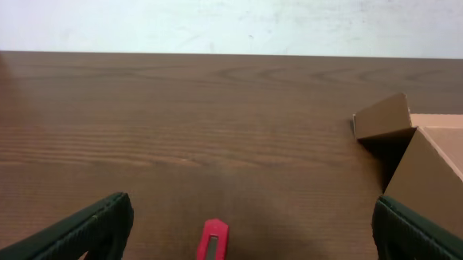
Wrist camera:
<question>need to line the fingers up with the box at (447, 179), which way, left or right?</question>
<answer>right</answer>
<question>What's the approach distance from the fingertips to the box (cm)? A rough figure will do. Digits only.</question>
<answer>9</answer>
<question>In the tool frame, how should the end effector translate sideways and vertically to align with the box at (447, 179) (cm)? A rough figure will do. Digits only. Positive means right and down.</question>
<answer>(16, 6)</answer>
